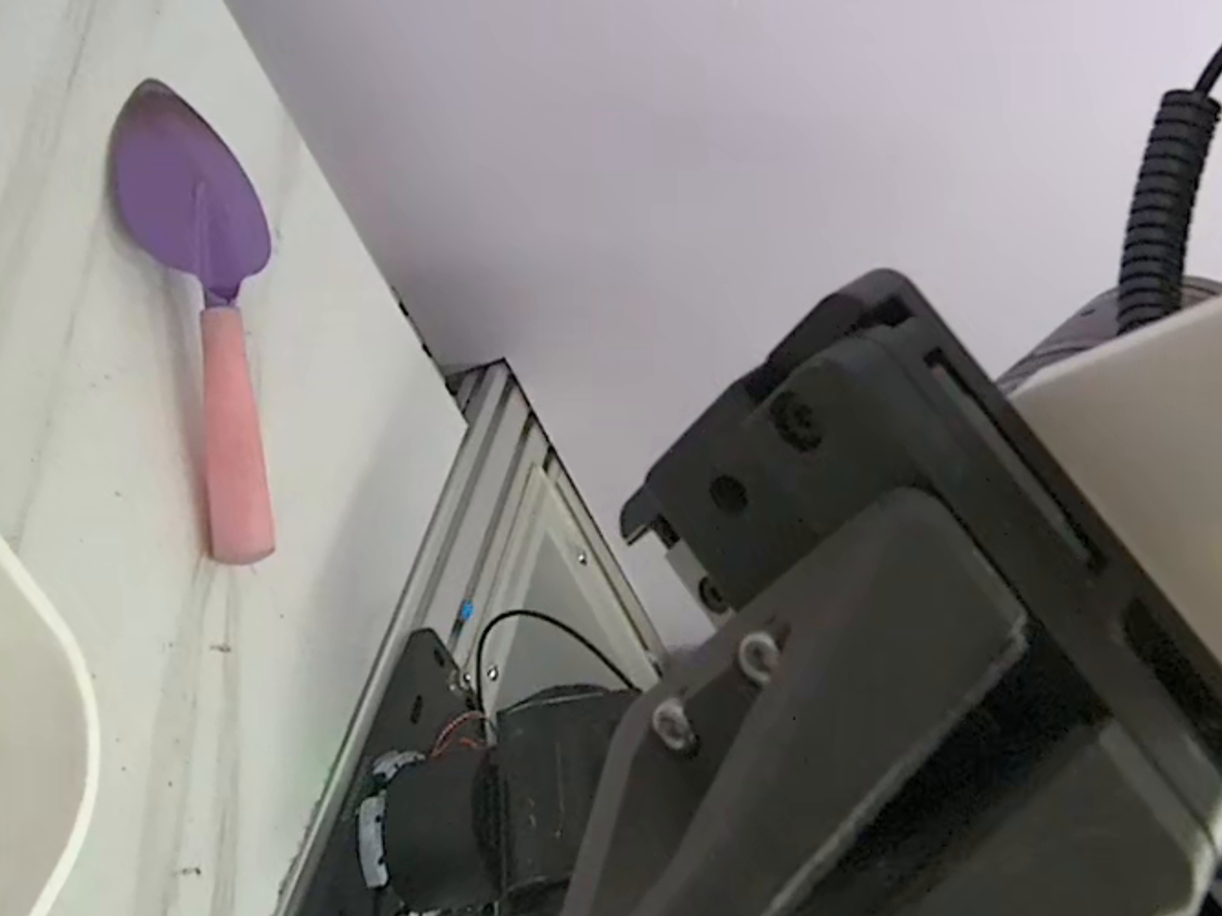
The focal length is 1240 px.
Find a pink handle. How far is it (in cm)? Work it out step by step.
Location: (229, 403)
Edge pixels: (220, 304), (245, 563)
Span in pixels = sqrt((245 - 220)**2 + (563 - 304)**2) = 260 px
Real span ~ 10.5 cm
Depth = focal length * real span / span in pixels = 1240 * 10.5 / 260 = 50.1 cm
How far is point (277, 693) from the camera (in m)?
0.541
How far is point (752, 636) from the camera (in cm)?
16.2
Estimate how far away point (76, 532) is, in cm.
46.4
